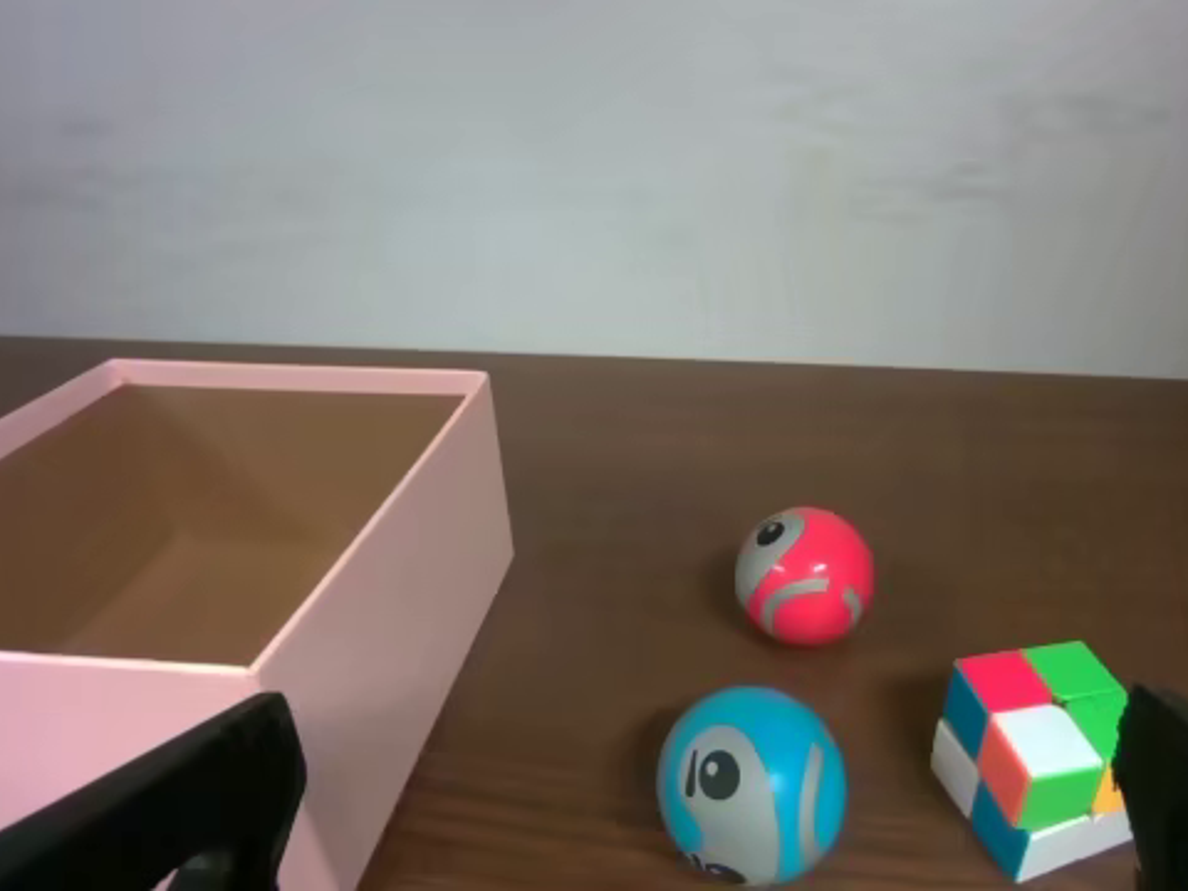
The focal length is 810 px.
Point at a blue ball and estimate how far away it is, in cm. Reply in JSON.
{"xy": [753, 766], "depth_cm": 23.4}
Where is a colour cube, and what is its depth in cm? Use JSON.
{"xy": [1033, 706], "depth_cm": 25.9}
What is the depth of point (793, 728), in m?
0.243
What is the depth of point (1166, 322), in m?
0.591
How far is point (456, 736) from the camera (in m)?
0.313
